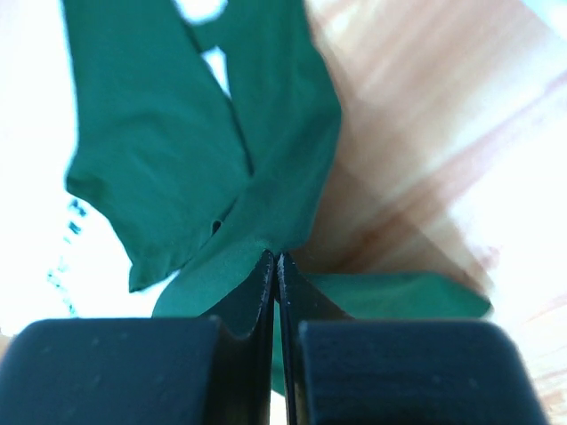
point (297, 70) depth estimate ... 22.2 cm
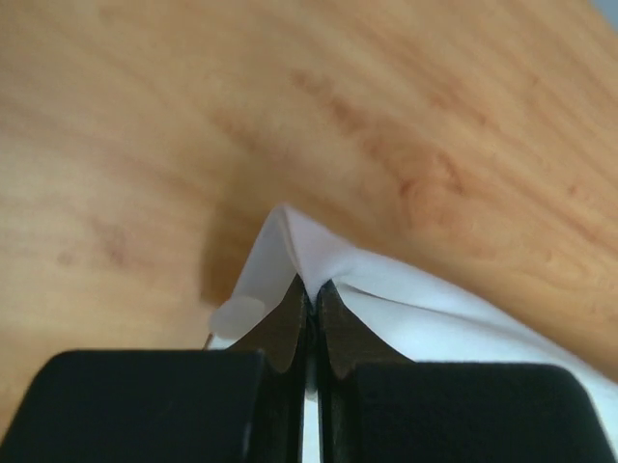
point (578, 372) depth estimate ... 32.8 cm
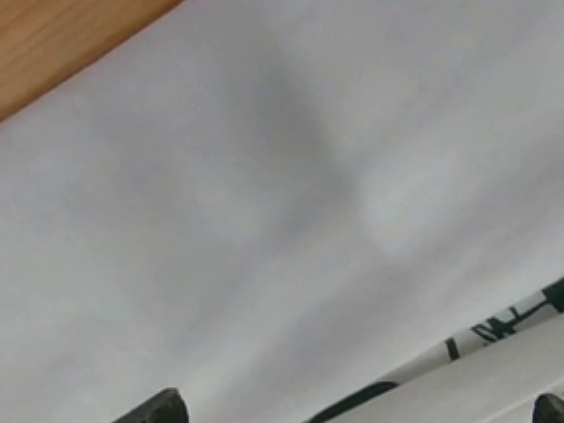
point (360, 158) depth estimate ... 19.3 cm
